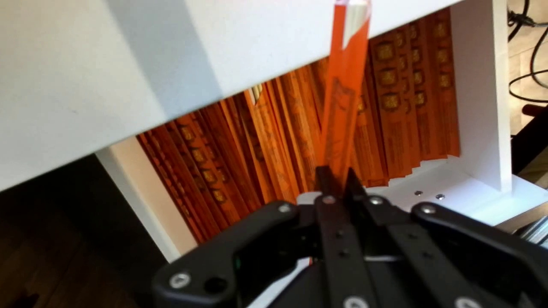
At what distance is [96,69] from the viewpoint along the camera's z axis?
0.506 ft

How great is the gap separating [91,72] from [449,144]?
1.264ft

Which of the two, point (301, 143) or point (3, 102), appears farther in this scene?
point (301, 143)

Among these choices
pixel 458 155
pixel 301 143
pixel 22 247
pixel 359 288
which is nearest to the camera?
pixel 359 288

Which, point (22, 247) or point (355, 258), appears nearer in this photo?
point (355, 258)

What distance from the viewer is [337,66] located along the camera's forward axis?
0.426 ft

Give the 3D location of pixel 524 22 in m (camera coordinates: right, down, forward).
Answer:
(0.942, -0.506, 1.196)

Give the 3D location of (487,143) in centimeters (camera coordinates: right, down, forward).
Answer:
(22.5, -1.2, 33.6)

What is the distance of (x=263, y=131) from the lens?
12.86 inches

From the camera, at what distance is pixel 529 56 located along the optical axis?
4.149ft

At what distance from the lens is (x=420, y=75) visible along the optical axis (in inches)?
13.85

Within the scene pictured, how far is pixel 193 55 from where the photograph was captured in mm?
161

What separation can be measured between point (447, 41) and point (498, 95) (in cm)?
7.6

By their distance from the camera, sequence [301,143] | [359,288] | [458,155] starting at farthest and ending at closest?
[458,155] > [301,143] > [359,288]

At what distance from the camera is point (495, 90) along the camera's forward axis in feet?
0.973

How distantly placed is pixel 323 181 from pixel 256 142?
18.6cm

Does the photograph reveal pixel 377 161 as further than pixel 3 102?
Yes

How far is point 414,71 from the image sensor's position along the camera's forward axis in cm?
34.9

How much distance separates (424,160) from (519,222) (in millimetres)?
117

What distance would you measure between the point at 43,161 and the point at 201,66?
9.6cm

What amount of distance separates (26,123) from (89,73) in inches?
1.59

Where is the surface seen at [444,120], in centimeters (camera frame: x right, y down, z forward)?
(20.0, -4.1, 37.5)

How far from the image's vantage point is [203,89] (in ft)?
0.551
